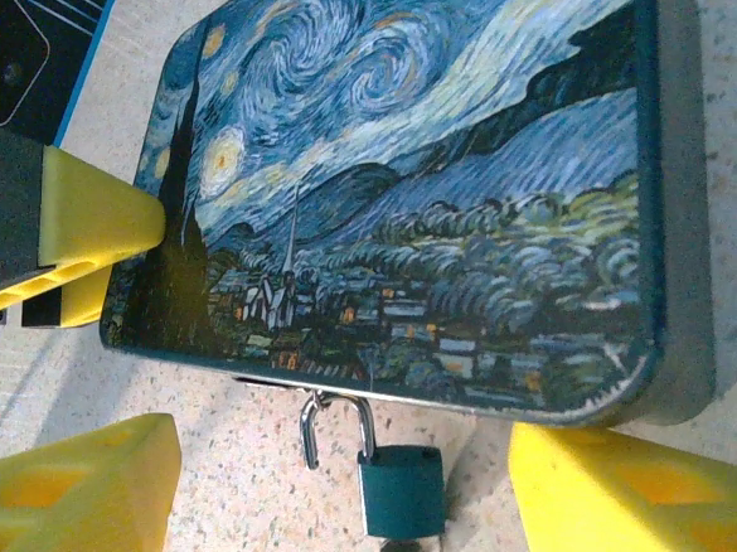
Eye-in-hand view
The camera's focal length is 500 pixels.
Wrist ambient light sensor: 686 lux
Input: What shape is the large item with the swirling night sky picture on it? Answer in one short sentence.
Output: It is a rectangle with rounded corners.
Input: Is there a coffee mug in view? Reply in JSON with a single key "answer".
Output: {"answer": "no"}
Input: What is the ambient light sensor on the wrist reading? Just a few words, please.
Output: 686 lux
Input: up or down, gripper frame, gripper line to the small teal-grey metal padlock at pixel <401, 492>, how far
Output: Just 48 mm down.
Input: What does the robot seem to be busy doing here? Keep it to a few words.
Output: Handling a locked, painted case
